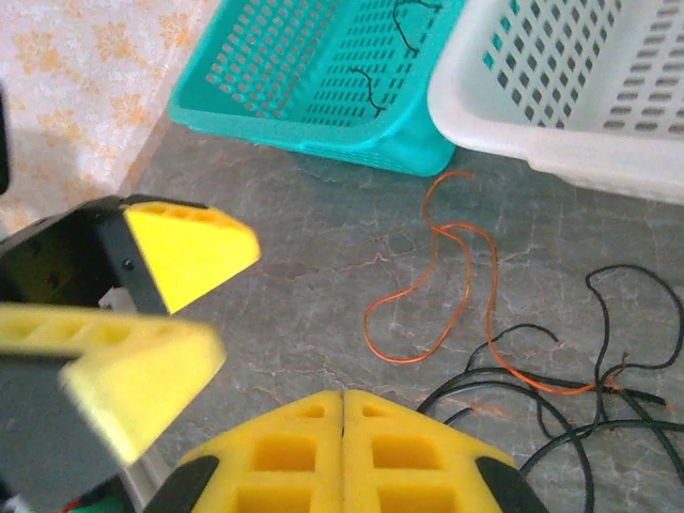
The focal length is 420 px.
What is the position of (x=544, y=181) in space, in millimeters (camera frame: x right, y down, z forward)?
(122, -44, 256)

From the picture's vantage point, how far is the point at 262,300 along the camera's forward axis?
1.183 feet

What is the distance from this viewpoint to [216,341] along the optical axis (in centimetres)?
12.3

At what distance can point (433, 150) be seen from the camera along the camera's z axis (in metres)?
0.263

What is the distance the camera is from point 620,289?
0.700 ft

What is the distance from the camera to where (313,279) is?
13.22 inches

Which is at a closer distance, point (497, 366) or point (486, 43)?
point (486, 43)

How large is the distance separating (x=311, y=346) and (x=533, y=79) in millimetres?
225

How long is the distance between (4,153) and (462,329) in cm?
23.6

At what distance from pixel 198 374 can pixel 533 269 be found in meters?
0.196

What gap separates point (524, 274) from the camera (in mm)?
243

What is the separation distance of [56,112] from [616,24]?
2.121 ft

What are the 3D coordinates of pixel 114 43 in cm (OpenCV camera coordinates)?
(-32.9, -29.8, 58.8)

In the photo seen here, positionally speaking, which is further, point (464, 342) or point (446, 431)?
point (464, 342)

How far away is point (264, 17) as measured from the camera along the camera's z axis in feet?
1.270

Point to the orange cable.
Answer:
[449,278]

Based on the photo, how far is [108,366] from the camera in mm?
102

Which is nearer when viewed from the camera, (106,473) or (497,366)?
(106,473)
